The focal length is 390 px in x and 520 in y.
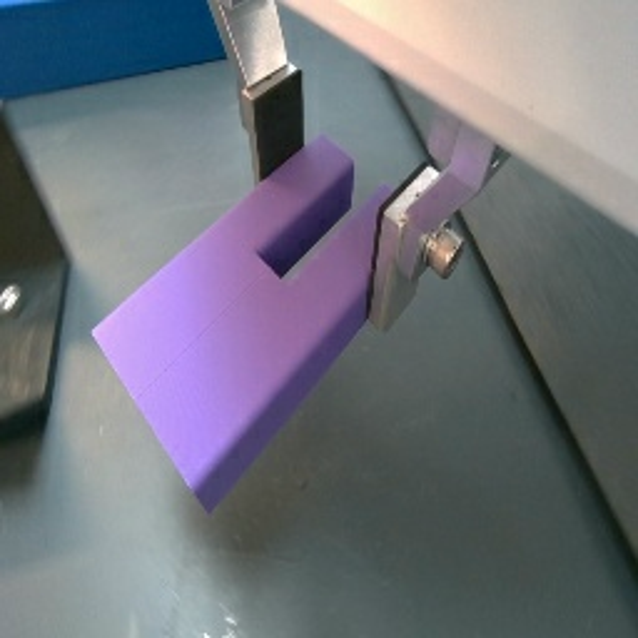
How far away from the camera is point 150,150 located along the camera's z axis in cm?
28.6

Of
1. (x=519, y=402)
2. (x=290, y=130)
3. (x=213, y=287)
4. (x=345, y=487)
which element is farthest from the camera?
(x=519, y=402)

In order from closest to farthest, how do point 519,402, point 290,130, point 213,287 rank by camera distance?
1. point 213,287
2. point 290,130
3. point 519,402

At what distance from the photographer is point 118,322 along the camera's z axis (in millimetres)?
121

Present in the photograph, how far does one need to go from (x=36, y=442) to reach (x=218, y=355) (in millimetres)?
123

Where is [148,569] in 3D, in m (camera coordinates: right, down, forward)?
(-0.067, 0.077, 0.158)

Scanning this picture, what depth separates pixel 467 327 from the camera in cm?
22.7

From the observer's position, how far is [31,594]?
15.2cm

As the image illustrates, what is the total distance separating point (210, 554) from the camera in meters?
0.162

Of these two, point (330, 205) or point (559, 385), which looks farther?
point (559, 385)

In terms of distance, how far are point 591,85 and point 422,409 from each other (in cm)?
15.7

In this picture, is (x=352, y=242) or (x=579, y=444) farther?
(x=579, y=444)

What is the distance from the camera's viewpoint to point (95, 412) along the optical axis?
18.8cm

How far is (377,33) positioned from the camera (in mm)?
76

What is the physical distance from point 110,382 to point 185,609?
0.303ft

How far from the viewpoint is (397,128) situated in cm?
31.9

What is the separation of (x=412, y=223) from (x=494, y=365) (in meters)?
0.137

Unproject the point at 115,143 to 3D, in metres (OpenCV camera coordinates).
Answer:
(-0.146, -0.099, 0.288)

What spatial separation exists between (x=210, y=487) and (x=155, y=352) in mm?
35

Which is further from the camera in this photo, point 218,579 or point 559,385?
point 559,385

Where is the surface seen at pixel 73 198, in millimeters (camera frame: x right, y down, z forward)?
(-159, -61, 258)

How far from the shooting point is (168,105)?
0.315m

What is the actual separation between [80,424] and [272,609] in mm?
111
